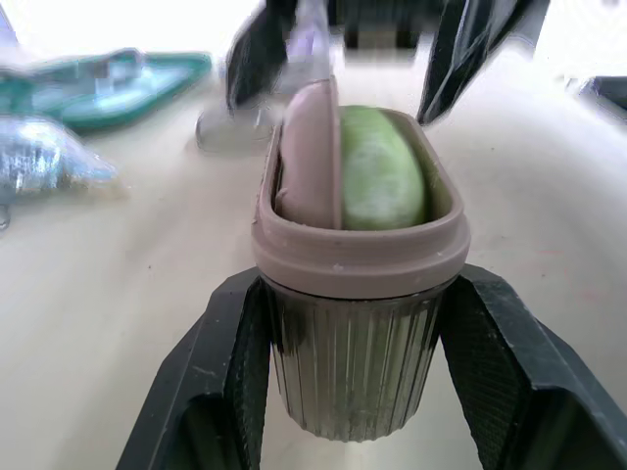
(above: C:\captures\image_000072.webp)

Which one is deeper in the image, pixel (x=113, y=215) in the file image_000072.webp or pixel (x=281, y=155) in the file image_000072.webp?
I think pixel (x=113, y=215) in the file image_000072.webp.
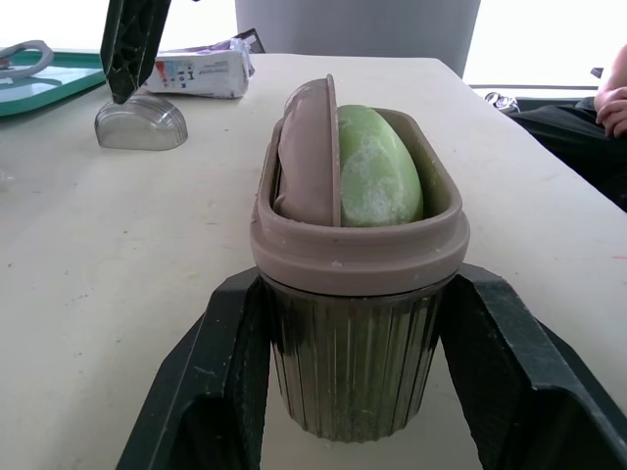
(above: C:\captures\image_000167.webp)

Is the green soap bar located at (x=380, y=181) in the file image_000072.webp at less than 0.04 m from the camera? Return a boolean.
False
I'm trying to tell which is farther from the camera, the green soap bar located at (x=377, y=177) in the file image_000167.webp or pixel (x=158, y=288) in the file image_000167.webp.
Pixel (x=158, y=288) in the file image_000167.webp, it's more distant.
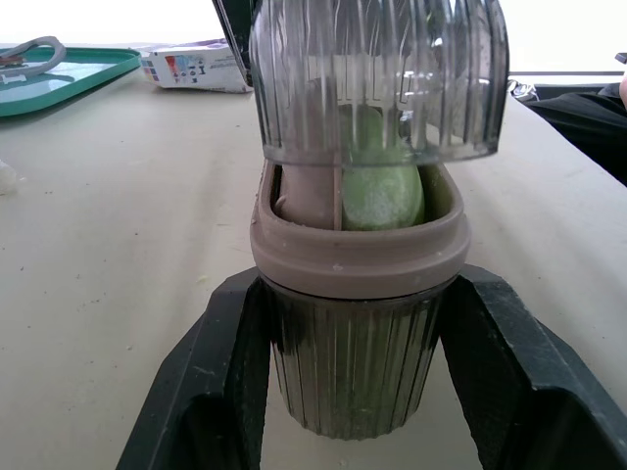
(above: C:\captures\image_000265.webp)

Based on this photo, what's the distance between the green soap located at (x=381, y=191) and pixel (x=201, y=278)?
0.127 m
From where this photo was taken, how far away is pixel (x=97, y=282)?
Close to 0.174 m.
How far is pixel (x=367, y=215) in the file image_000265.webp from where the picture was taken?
The camera is 0.069 m from pixel (x=367, y=215) in the file image_000265.webp.
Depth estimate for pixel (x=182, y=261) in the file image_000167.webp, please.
0.186 m from the camera.
